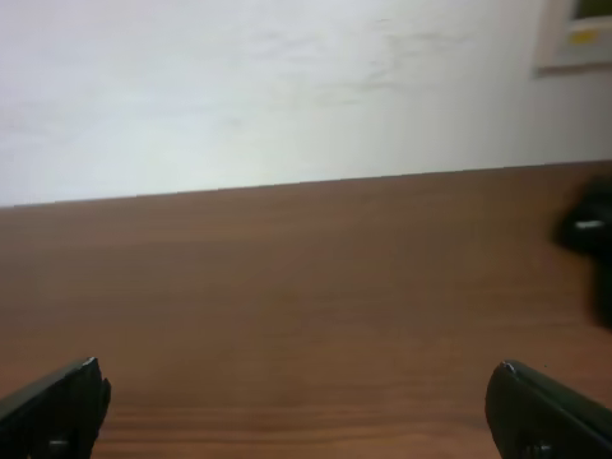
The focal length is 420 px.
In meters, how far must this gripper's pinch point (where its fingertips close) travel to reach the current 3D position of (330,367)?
0.235

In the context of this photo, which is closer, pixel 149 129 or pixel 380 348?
pixel 380 348

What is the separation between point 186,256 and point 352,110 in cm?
30.3

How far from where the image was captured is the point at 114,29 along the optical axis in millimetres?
515

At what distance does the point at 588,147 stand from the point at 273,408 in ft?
1.985

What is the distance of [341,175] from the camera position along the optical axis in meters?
0.629

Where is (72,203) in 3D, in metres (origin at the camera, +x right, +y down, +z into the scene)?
(-0.359, -0.040, 0.622)

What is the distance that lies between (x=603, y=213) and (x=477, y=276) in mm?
148

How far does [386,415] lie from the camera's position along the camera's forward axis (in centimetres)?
28.0

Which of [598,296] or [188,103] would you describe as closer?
[598,296]

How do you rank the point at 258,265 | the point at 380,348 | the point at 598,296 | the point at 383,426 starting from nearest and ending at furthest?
the point at 383,426
the point at 380,348
the point at 598,296
the point at 258,265

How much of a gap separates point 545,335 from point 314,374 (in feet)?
0.609

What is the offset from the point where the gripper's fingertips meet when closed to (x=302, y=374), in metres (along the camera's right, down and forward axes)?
(0.000, 0.075, 0.220)

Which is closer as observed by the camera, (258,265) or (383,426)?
(383,426)

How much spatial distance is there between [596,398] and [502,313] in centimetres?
9.1

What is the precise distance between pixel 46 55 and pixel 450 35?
0.526 meters

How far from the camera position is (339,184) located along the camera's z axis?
0.612 metres

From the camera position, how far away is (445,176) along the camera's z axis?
1.993 feet

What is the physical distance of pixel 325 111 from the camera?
579 mm

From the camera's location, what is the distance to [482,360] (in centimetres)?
31.4

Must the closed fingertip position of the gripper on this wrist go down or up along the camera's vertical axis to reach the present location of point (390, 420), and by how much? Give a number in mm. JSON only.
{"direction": "down", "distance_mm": 92}

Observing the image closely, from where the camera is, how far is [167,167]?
2.009 feet

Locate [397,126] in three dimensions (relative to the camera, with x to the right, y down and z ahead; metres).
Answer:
(0.130, -0.147, 0.594)

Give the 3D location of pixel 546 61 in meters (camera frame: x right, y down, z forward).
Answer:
(0.319, -0.223, 0.552)

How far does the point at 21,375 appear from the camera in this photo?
13.03 inches

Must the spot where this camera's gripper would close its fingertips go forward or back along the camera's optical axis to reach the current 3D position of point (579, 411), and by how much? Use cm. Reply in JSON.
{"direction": "back", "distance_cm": 2.6}

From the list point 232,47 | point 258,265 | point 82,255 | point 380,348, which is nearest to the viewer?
point 380,348
